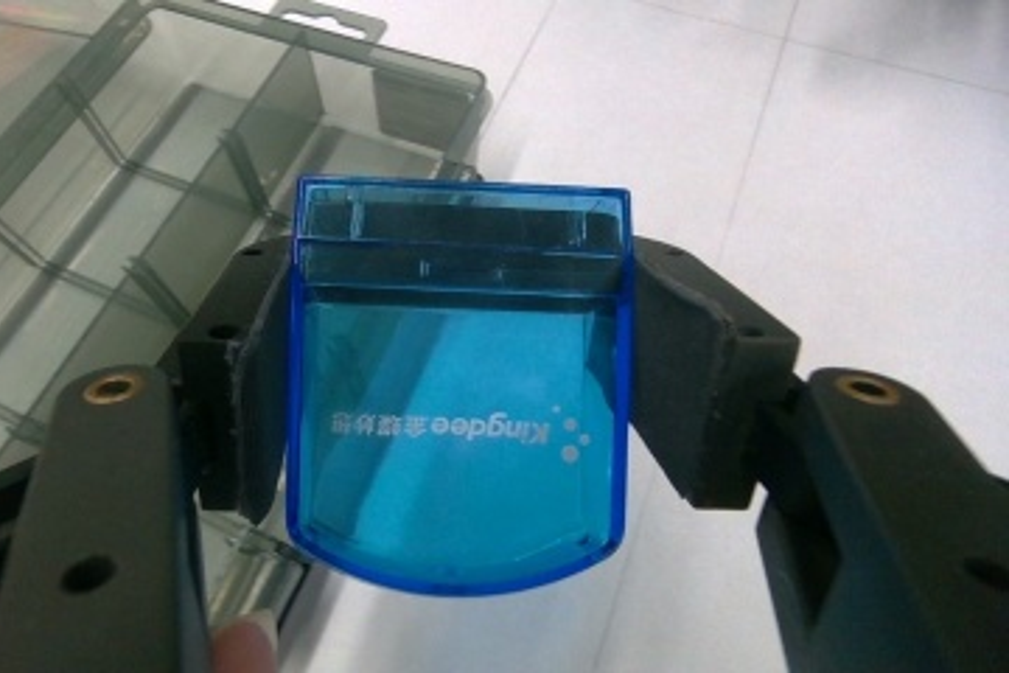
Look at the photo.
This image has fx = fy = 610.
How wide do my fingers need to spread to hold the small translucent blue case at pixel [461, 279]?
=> approx. 5.3cm
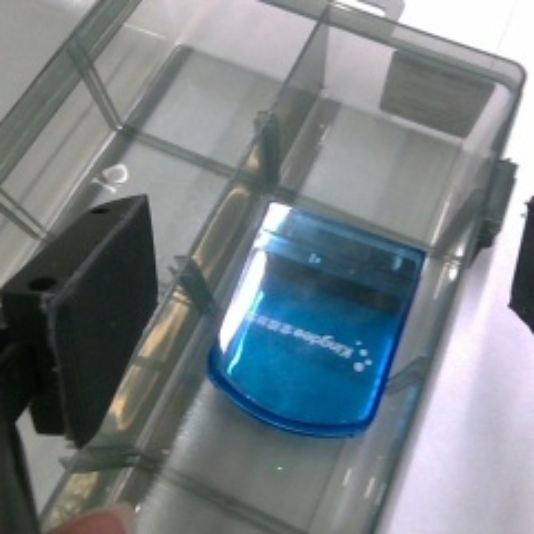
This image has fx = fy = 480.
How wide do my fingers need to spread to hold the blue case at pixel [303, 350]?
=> approx. 5.0cm
